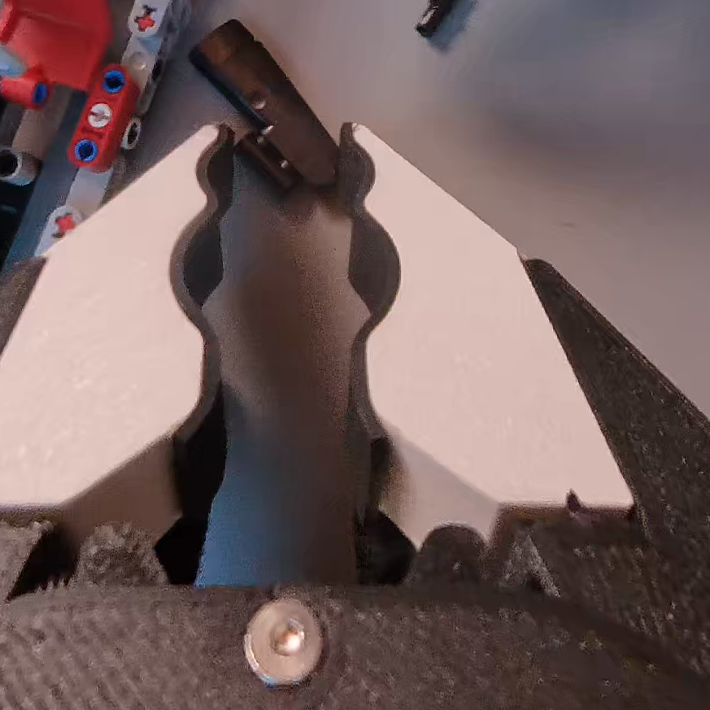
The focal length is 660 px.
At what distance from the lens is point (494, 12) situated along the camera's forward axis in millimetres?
147

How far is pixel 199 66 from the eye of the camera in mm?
140

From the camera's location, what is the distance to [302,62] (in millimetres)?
147

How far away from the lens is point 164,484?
0.239 ft
